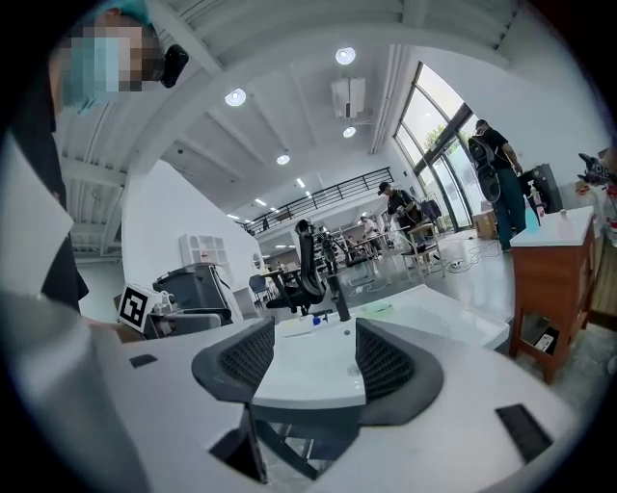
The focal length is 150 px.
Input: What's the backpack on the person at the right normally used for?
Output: It's used for carrying belongings on your back.
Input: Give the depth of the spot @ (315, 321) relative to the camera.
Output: 52 centimetres
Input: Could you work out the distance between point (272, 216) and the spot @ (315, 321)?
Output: 698 centimetres
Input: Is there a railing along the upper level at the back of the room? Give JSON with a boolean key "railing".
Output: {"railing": true}
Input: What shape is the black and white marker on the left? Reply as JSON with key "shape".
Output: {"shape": "square"}
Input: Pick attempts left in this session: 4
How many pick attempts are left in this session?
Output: There are 4 pick attempts left in this session.
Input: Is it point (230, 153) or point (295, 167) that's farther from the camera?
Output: Point (295, 167)
